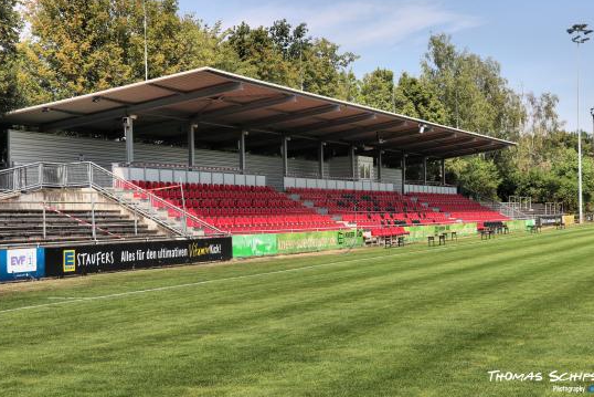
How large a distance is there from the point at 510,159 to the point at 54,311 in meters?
72.7

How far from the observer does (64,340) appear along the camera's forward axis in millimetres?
9448

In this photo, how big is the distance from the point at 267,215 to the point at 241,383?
28.2 meters

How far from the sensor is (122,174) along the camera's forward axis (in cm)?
3132

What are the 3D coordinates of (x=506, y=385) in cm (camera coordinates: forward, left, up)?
(622, -222, -198)

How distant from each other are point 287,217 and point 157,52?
21.3m

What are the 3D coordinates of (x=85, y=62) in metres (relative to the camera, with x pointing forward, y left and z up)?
(44.63, 16.16, 10.38)

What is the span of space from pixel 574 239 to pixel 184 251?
20967 millimetres

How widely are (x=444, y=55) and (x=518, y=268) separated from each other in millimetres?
63198

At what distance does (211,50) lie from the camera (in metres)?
56.6

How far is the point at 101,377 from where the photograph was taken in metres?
7.07

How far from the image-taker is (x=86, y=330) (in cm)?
1024

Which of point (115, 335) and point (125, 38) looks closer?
point (115, 335)

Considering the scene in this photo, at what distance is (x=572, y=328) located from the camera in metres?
8.79

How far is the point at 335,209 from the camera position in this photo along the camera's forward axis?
4215 cm

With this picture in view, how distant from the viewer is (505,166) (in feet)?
251

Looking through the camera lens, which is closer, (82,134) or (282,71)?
(82,134)

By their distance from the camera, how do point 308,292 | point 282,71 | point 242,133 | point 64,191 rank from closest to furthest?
point 308,292 → point 64,191 → point 242,133 → point 282,71

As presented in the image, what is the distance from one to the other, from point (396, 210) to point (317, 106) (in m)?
15.7

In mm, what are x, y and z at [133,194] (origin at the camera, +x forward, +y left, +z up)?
(28968, 8118, 219)

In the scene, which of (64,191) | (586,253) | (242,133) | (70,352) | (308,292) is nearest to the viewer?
(70,352)

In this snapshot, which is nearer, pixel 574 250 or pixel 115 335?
pixel 115 335

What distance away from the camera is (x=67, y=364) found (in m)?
7.80
